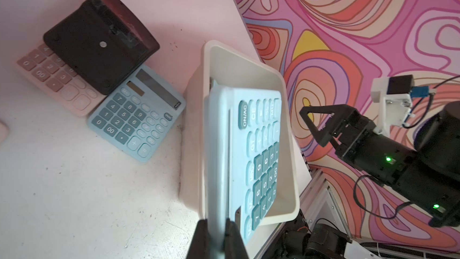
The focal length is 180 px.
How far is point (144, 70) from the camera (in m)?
0.345
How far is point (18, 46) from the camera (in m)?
0.281
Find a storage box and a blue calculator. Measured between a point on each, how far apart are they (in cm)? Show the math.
Storage box: pixel (225, 66), depth: about 37.6 cm
Blue calculator: pixel (136, 115), depth: about 33.3 cm
Gap across the image: about 19.5 cm
Depth gap = 37.6 - 33.3 = 4.3 cm
Distance = sqrt(gap across the image^2 + depth gap^2) = sqrt(19.5^2 + 4.3^2) = 20.0 cm
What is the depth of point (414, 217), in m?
0.524
